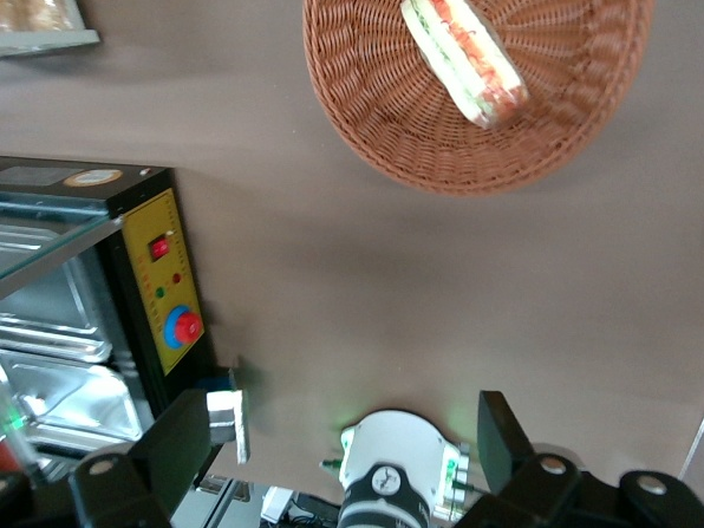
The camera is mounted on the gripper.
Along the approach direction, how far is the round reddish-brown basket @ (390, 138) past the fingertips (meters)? approximately 0.338 meters
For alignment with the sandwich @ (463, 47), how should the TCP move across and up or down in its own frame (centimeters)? 7.9 centimeters to the right and 17.8 centimeters up
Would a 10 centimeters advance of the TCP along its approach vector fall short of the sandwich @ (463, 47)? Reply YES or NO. YES
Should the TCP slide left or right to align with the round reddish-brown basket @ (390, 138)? right
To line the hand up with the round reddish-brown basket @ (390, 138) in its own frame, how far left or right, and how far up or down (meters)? 0.024 meters to the right and 0.115 meters up
